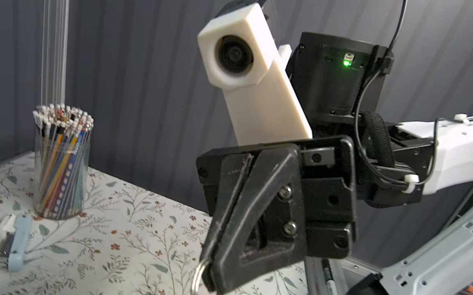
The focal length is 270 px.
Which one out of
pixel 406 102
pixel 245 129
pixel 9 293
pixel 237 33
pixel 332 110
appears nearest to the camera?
pixel 237 33

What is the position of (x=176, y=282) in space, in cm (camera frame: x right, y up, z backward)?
(-10.5, -22.1, -45.2)

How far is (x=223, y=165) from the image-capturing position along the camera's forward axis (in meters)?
0.178

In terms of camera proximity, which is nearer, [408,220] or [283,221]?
[283,221]

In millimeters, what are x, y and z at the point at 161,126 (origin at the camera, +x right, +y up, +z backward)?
(-186, 46, -685)

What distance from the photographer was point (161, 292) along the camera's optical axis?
427 millimetres

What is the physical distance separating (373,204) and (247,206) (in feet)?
0.544

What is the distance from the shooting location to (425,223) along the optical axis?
670mm

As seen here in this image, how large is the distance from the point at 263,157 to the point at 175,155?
0.560m

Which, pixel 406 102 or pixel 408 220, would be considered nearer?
pixel 406 102

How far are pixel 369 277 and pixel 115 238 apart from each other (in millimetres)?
435

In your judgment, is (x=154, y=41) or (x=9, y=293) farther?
(x=154, y=41)

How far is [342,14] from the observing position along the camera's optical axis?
576 mm

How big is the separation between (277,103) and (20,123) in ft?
2.306

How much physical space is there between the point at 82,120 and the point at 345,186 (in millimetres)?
449

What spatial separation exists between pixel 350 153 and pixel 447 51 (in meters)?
0.543

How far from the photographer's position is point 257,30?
0.149 m

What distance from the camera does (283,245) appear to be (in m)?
0.162

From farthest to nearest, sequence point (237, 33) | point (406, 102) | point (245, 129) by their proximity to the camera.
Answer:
point (406, 102)
point (245, 129)
point (237, 33)

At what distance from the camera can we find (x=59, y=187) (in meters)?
0.473

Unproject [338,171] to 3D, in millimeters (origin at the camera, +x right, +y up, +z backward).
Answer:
(64, -15, -175)

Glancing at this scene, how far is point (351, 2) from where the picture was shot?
0.568 m

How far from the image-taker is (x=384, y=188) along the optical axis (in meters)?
0.241
